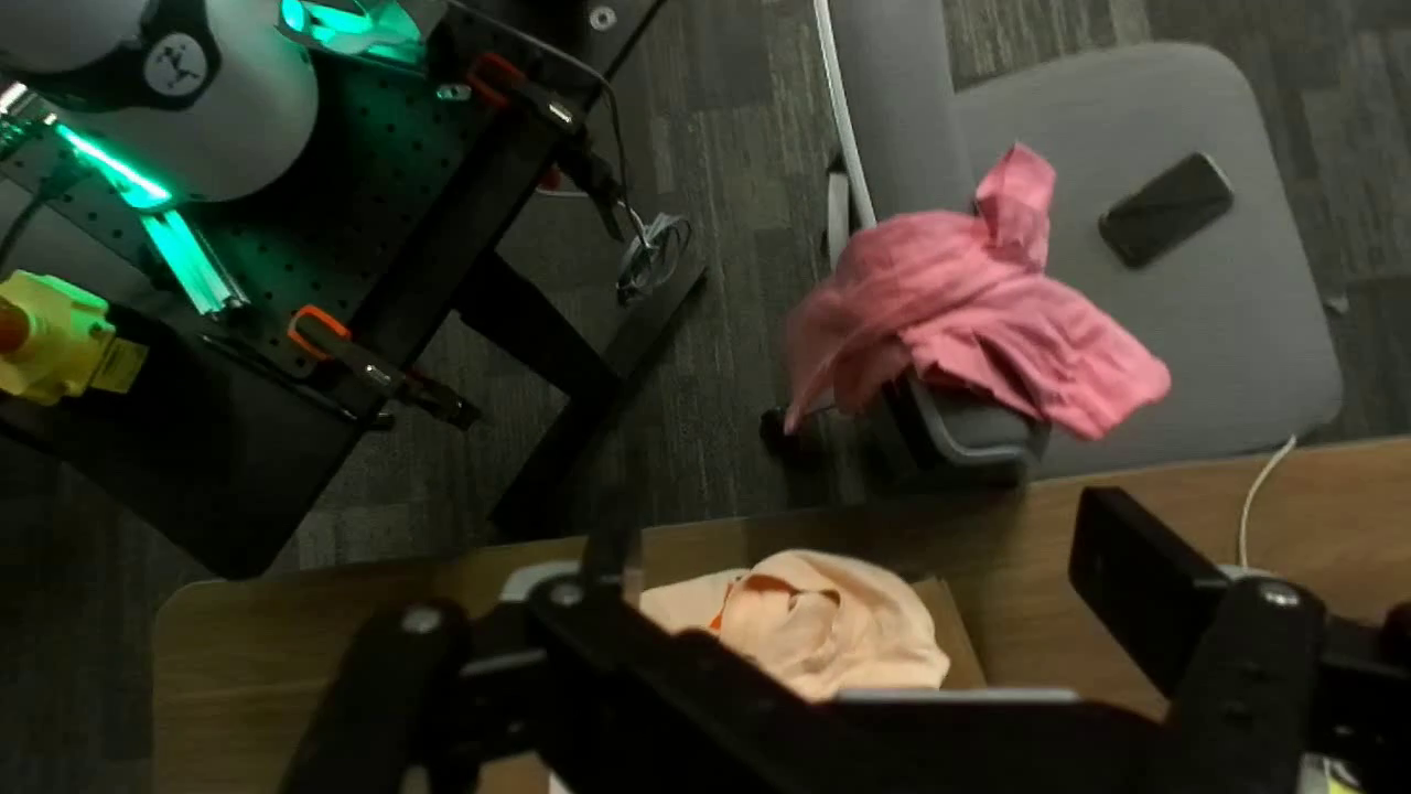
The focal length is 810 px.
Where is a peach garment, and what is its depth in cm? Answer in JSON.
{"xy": [820, 615], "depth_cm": 49.8}
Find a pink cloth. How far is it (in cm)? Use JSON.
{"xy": [938, 301], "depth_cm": 44.7}
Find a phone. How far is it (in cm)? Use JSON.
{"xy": [1183, 200], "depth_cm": 97.4}
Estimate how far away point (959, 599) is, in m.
0.776
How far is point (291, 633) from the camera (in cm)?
79.7
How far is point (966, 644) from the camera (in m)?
0.516
